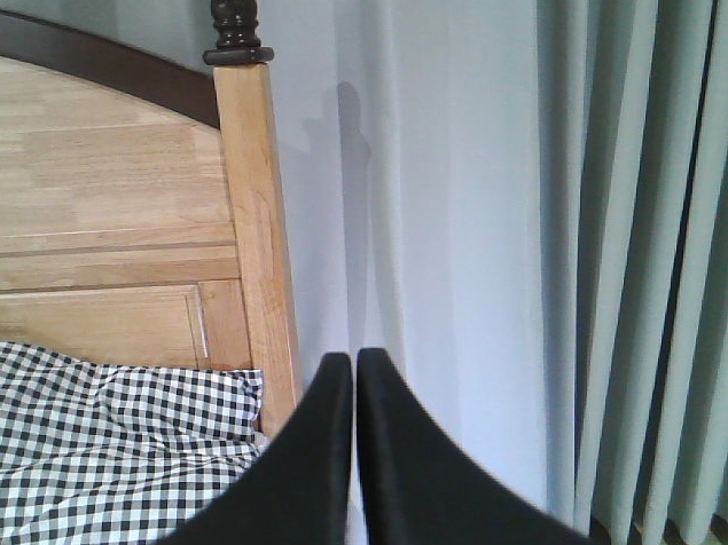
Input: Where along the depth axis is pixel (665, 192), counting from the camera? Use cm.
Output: About 96.6 cm
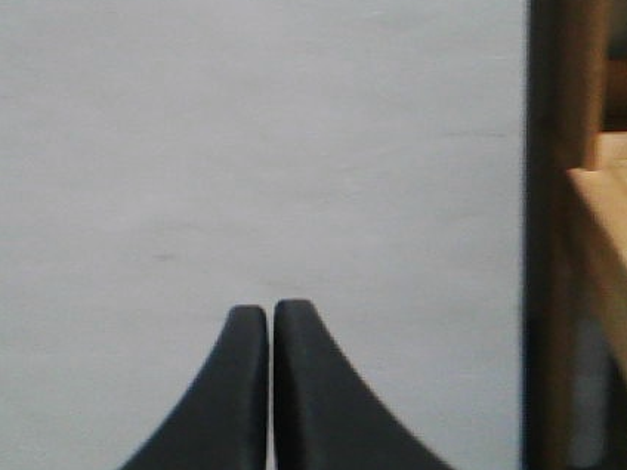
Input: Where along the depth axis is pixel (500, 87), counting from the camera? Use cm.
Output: About 82.9 cm
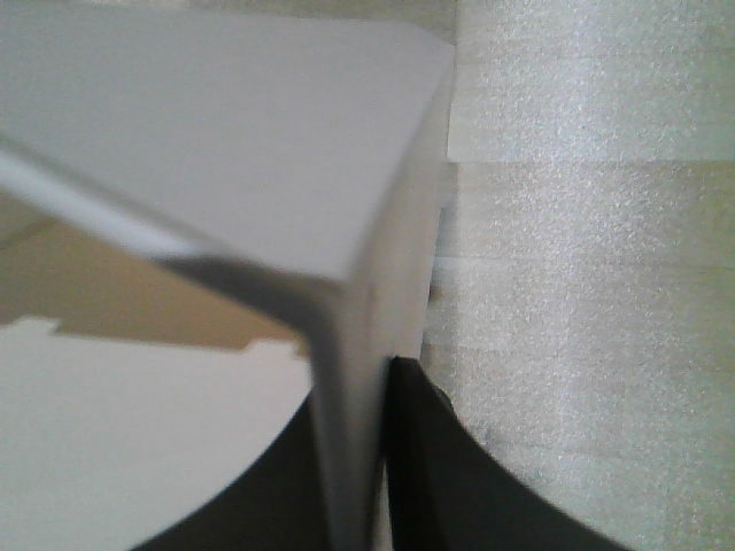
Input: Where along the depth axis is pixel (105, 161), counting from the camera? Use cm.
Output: About 11.3 cm
